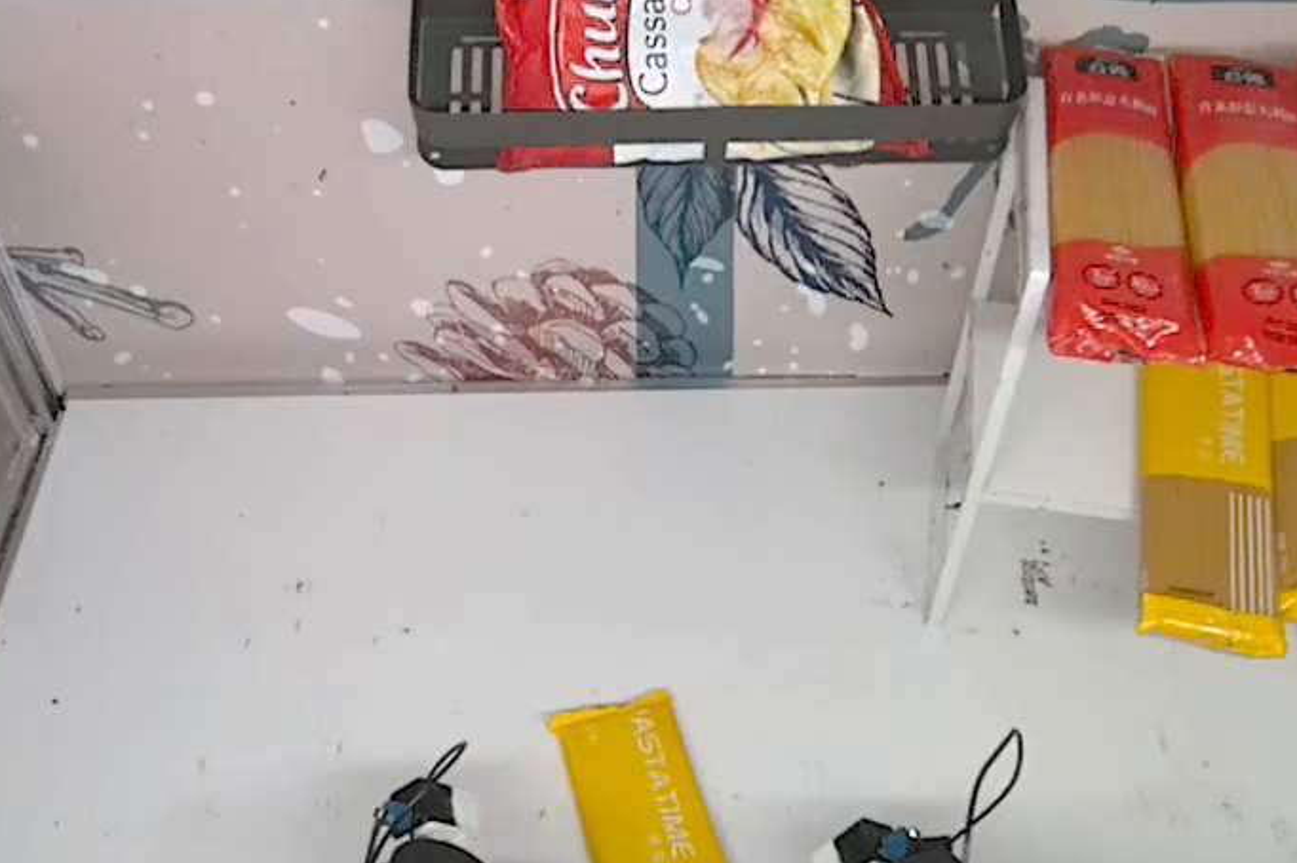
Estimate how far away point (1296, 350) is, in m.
0.770
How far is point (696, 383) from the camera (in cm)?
127.5
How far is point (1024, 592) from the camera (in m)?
1.091
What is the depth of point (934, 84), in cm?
95.6
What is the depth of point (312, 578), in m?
1.104
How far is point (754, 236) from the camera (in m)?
1.181
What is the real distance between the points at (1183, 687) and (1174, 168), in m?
0.389
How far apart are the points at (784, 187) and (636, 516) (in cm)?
29.8
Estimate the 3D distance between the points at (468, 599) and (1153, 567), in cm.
50.9
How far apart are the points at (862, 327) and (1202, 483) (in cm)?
39.0
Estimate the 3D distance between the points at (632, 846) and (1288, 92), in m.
0.668
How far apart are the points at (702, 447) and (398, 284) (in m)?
0.308
